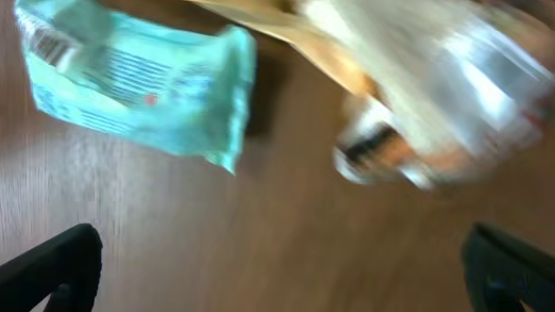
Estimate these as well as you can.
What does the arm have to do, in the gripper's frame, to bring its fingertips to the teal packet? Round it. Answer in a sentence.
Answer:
For the tool tip to get to the teal packet, move it 7 cm left, 2 cm up and 9 cm forward.
